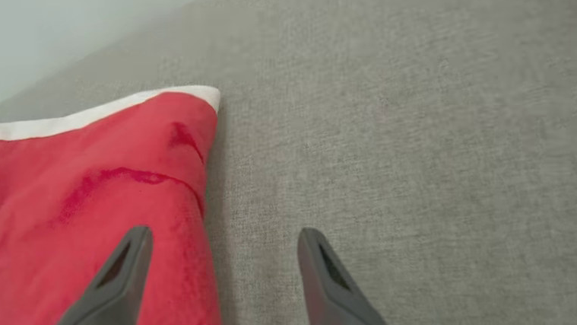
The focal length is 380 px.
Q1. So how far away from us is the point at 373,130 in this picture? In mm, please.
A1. 174 mm.

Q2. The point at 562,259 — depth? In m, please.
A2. 0.129 m.

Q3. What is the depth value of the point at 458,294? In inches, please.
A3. 5.3 in.

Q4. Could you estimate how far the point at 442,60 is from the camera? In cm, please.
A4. 18.0 cm.

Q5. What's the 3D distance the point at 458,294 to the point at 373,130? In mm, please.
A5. 74 mm.

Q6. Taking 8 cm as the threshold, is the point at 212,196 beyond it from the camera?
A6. Yep.

